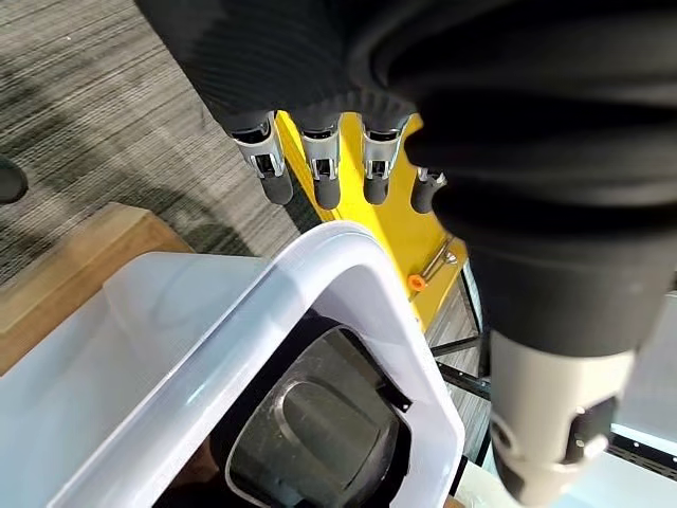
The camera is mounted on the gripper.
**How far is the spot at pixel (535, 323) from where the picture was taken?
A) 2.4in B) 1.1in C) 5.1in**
A)

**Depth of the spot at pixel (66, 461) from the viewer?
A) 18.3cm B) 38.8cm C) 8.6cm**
A)

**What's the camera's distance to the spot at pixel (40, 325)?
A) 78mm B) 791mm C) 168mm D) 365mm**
D)

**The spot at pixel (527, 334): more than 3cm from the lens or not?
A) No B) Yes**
B)

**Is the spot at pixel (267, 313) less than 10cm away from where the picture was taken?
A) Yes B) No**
B)

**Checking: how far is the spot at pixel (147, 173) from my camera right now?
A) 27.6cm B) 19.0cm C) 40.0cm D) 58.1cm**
D)

